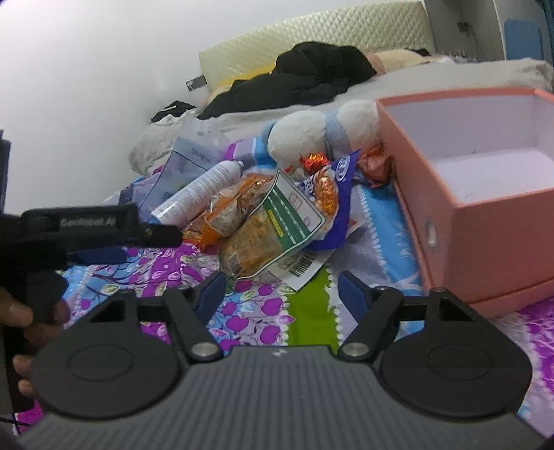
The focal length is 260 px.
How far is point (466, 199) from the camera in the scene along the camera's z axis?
0.270m

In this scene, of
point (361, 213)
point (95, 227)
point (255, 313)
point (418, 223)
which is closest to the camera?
point (95, 227)

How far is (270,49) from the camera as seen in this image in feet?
5.215

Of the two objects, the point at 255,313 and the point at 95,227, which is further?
the point at 255,313

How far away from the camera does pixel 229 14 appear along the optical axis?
4.974ft

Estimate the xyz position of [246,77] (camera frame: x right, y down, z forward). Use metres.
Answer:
(-0.240, -0.986, 1.631)

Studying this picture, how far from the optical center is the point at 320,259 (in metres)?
0.263

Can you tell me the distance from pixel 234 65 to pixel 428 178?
193.3 centimetres

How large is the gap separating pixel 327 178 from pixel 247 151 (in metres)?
0.320

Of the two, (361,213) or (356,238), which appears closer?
(356,238)

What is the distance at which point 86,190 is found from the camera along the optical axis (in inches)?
43.51

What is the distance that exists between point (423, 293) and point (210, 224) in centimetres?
26.7

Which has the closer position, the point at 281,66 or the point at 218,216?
the point at 218,216

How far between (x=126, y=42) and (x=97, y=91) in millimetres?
631

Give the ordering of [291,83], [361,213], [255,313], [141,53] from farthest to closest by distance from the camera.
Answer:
[141,53], [291,83], [361,213], [255,313]

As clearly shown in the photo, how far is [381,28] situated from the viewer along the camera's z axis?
140.3 centimetres

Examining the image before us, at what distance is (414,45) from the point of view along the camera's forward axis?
142.4 centimetres

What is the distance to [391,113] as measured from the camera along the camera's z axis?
1.149ft

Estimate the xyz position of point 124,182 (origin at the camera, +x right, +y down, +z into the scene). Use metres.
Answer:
(-0.976, -0.205, 1.390)

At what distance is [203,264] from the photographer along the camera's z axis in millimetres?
335

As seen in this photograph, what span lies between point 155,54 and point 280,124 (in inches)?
79.98

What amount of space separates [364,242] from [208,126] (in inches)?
16.87

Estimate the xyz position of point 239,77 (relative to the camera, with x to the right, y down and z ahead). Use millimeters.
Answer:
(-295, -1013, 1670)
